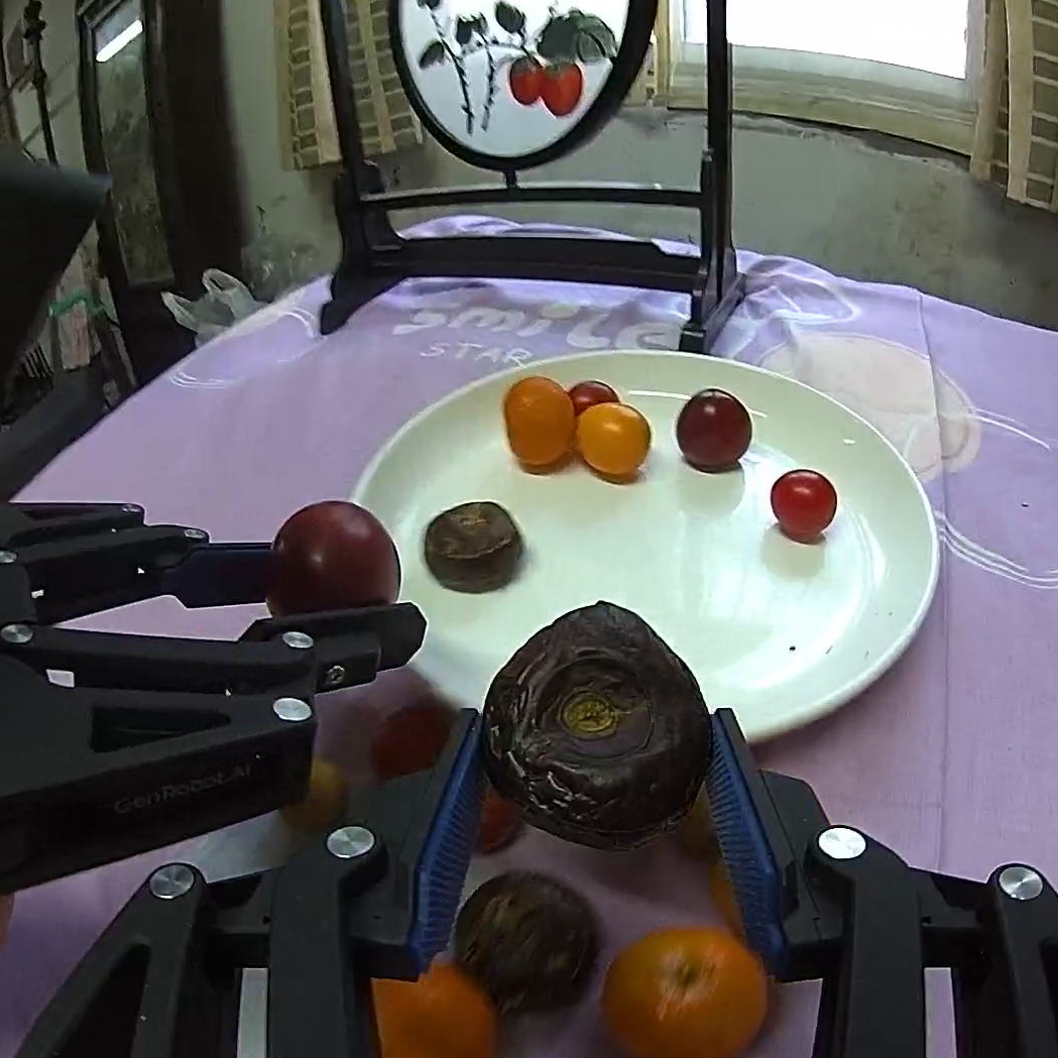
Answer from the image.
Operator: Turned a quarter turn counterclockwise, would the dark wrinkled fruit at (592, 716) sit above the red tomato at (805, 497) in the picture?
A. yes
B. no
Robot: B.
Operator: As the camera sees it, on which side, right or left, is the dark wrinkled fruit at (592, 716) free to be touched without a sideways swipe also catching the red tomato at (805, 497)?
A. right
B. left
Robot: B.
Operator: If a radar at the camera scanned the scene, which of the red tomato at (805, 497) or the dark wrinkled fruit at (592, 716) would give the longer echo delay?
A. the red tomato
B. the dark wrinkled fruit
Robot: A.
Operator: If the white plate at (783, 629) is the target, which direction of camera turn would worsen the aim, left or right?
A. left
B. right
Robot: A.
